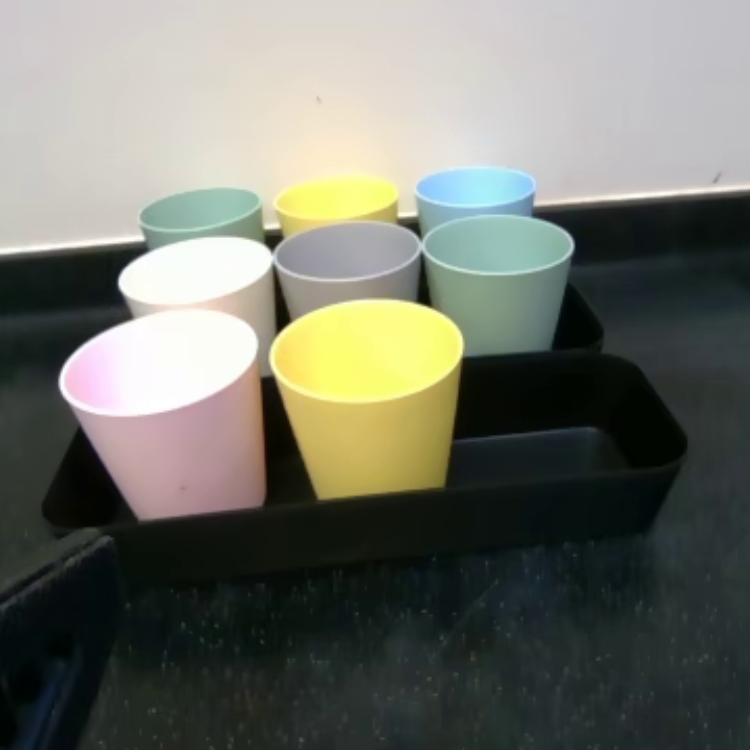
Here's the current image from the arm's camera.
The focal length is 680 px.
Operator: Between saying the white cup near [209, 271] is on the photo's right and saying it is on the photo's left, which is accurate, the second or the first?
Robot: the second
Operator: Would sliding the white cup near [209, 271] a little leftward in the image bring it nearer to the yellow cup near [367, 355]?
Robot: no
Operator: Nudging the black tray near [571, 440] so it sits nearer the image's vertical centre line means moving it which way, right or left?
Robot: left
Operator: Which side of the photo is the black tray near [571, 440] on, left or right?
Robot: right
